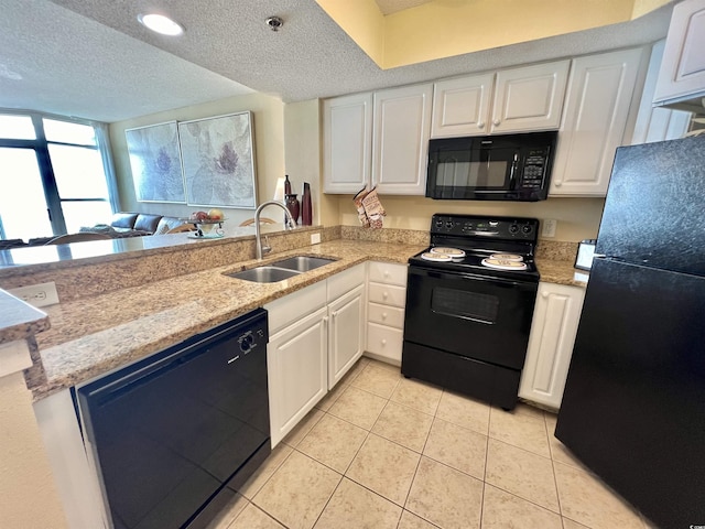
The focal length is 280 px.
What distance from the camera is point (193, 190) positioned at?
13.4 feet

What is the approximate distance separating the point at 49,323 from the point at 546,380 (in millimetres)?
2172

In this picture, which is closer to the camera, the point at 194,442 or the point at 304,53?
the point at 194,442

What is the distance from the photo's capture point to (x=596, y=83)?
156 cm

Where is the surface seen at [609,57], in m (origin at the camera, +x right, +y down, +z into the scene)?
(1.42, -1.14, 1.52)

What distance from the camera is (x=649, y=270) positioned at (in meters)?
1.08

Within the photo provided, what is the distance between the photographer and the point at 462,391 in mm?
1892

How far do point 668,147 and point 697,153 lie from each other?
0.32ft

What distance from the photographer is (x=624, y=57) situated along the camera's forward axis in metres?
1.50

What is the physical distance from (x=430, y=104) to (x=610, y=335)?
5.76 ft

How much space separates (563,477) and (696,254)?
1.18 m

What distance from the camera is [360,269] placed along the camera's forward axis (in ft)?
6.67

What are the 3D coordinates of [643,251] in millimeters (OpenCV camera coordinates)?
(1162, -51, 1100)

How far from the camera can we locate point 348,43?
149 cm

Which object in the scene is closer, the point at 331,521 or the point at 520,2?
the point at 331,521

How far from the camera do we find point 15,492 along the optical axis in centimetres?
51

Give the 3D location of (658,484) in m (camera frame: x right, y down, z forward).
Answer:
(1.21, 0.87, 1.09)

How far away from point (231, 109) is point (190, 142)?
0.90 metres

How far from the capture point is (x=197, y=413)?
3.21ft

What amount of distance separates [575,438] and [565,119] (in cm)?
177

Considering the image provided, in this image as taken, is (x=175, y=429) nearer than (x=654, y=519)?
Yes

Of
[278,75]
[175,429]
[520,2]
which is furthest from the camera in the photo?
[278,75]

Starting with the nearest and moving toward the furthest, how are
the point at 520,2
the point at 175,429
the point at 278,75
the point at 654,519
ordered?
1. the point at 175,429
2. the point at 654,519
3. the point at 520,2
4. the point at 278,75
